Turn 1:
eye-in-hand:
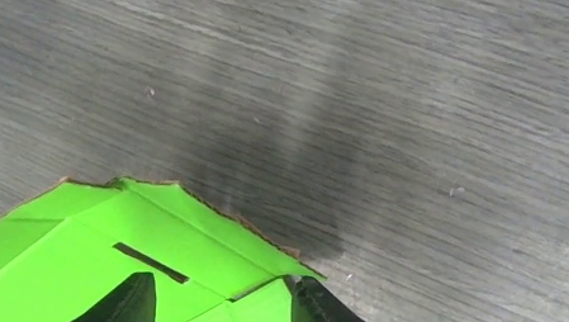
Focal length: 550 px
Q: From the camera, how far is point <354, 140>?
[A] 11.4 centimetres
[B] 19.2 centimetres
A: [B]
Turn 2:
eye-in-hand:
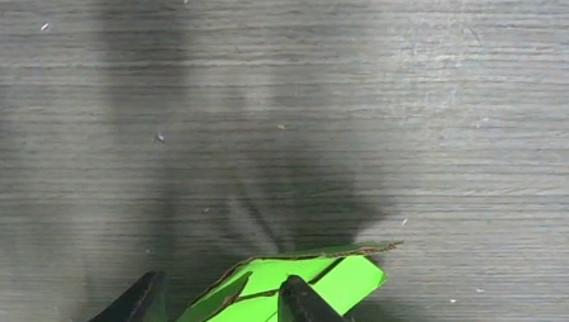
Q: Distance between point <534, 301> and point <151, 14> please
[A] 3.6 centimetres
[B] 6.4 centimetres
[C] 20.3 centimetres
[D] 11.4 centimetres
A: [C]
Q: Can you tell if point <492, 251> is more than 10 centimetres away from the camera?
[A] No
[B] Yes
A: [B]
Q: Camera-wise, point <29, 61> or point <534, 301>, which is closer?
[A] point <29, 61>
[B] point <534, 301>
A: [A]
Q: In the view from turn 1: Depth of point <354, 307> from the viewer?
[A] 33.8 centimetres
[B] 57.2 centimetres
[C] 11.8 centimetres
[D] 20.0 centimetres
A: [D]
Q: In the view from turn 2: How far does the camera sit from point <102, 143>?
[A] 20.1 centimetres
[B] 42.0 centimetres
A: [A]
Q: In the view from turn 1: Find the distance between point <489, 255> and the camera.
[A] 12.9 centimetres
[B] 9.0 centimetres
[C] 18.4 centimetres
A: [C]
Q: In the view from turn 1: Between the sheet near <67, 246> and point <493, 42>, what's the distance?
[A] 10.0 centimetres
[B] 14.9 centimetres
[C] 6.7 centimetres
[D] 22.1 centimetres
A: [B]
